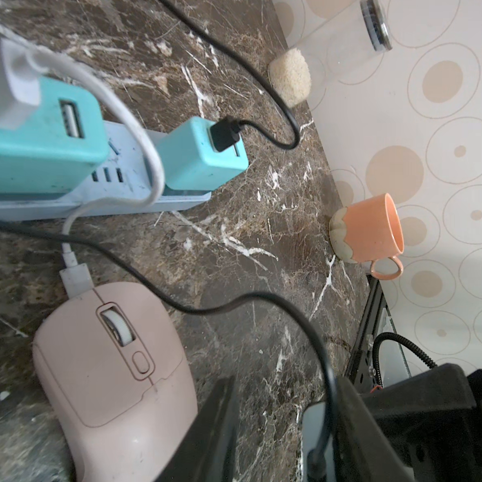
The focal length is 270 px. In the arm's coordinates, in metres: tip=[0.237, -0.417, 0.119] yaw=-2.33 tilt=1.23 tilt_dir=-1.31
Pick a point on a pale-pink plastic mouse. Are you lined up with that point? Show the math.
Pale-pink plastic mouse: at (114, 367)
Spot straight below the gripper: (159, 390)
Error right in the image ≈ -0.021 m
Error up in the image ≈ 0.009 m
Image right, in the arm's axes = (cos(yaw), sin(yaw)) = (cos(-2.33), sin(-2.33)) = (-0.688, -0.725)
Image up, in the arm's axes = (-sin(yaw), cos(yaw)) = (0.725, -0.688)
Move = error right * image right + error up * image up = -0.021 * (-0.688, -0.725) + 0.009 * (0.725, -0.688) = (0.021, 0.009) m
Target = tip + move = (0.237, -0.417) + (0.021, 0.009) = (0.258, -0.408) m
Distance to move = sqrt(0.021^2 + 0.009^2) = 0.023 m
Lined up (within 0.02 m)? 0.023 >= 0.02, so no
